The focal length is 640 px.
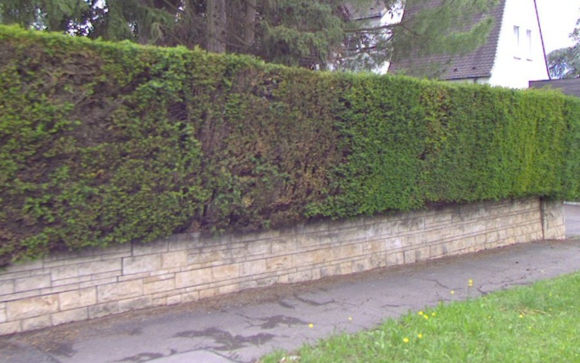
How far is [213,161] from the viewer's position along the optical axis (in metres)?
5.98

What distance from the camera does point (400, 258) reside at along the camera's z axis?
865cm

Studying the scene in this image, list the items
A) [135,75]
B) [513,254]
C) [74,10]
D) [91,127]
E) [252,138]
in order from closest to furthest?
[91,127]
[135,75]
[252,138]
[74,10]
[513,254]

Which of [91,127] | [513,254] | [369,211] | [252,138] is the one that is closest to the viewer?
[91,127]

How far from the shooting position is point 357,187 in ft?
24.6

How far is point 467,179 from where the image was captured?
914 cm

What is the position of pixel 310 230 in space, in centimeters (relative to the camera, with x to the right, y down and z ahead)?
(23, 53, 743)

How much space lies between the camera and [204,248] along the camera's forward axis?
630cm

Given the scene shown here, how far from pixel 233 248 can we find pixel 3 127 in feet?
9.05

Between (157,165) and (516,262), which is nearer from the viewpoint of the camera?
(157,165)

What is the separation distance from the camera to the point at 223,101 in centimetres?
605

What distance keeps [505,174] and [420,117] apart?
2.41m

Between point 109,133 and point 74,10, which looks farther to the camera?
point 74,10

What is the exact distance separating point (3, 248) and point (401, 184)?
4872mm

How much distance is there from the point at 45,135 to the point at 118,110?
26.1 inches

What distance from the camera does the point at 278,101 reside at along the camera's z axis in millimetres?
6511

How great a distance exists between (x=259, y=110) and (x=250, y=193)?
80cm

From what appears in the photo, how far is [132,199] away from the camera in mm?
5473

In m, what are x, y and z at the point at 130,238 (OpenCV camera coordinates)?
(-1.44, 0.50, 5.71)

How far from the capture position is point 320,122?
692 cm

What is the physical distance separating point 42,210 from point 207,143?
1580 mm

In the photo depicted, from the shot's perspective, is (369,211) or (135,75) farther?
(369,211)

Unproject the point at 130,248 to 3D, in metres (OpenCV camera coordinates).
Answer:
(-1.44, 0.58, 5.71)
